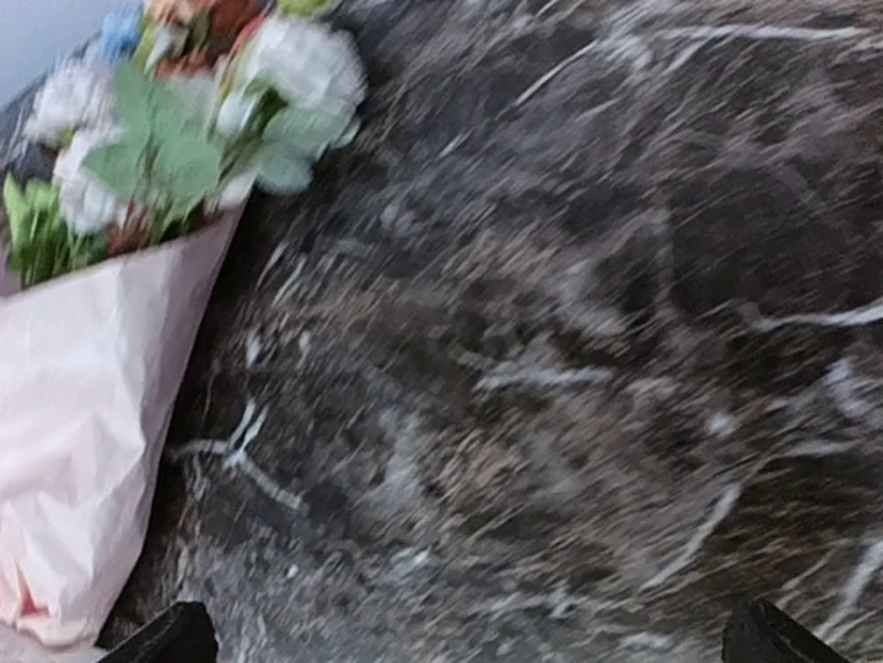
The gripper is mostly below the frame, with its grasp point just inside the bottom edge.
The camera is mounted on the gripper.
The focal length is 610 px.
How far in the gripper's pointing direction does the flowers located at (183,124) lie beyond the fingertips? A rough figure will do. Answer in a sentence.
The approach depth from the fingertips to the flowers located at (183,124) is about 8 inches.
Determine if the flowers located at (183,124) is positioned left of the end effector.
yes
